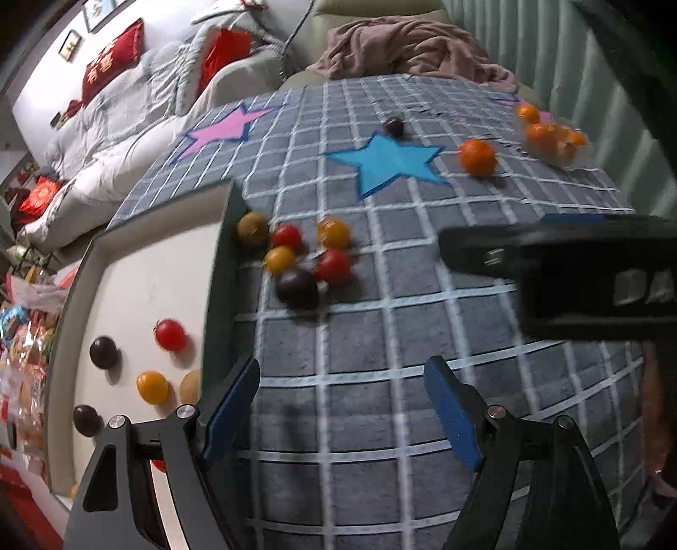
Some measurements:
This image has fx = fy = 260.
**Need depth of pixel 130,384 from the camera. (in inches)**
Roughly 5.4 inches from the viewpoint.

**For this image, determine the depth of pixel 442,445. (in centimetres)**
Looks like 10.8 centimetres.

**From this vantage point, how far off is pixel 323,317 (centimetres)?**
The depth is 15.4 centimetres.

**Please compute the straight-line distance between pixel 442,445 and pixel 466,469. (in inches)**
Estimated: 0.8 inches.

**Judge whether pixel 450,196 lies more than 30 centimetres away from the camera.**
no

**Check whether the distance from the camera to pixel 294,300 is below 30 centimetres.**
yes

